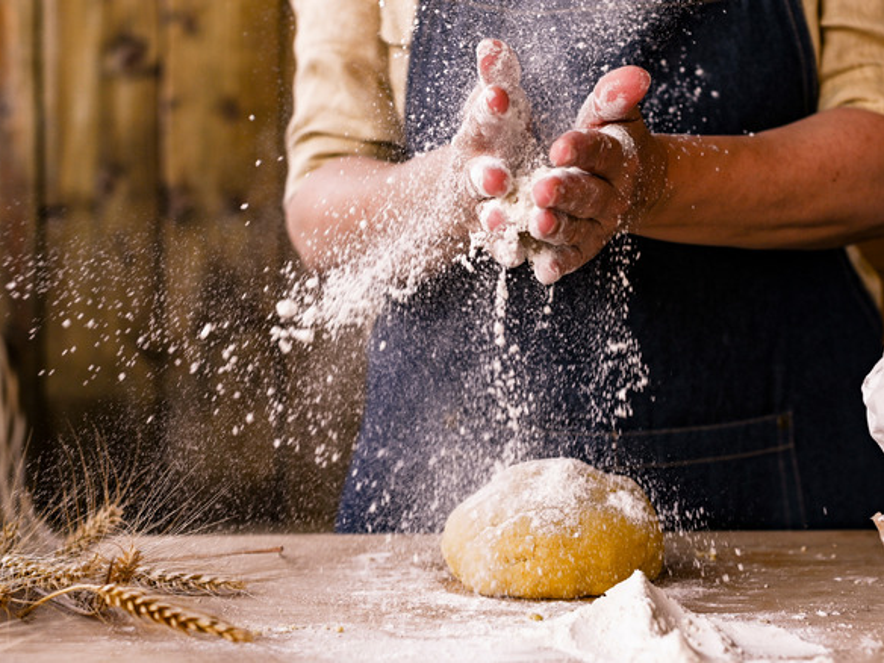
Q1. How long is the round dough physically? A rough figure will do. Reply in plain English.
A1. It's 16 centimeters long.

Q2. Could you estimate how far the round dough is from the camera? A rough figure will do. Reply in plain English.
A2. Depth: 99 centimeters.

